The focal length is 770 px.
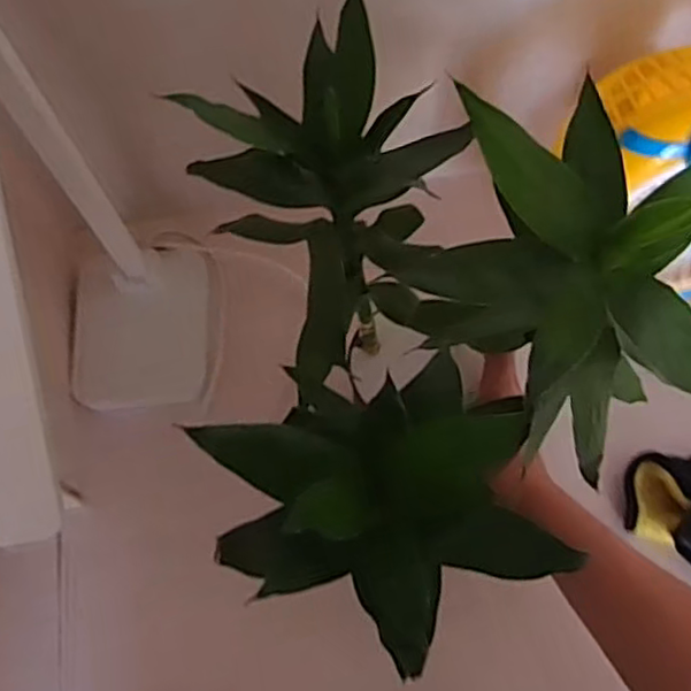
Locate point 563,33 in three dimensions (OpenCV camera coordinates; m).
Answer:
(0.179, -0.255, 0.603)

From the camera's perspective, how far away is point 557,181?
34.6 cm

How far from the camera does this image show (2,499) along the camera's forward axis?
0.432 meters

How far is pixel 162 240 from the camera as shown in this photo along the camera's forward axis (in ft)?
2.320

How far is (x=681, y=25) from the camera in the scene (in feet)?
2.018

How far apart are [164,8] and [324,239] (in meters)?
0.219

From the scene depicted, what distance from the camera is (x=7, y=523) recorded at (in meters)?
0.435

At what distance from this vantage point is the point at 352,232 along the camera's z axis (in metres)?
0.439

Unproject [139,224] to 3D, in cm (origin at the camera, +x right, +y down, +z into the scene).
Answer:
(-18.0, -10.9, 69.5)

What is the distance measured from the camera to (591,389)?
14.62 inches

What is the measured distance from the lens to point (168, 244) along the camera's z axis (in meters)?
0.710

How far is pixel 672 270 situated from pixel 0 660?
22.47 inches

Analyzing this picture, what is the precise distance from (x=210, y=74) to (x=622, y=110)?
0.297 m

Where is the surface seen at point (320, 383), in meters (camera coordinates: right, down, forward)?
(-0.013, 0.020, 0.440)

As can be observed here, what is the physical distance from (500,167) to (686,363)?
5.83 inches

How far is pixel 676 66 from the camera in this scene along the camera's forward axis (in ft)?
1.734
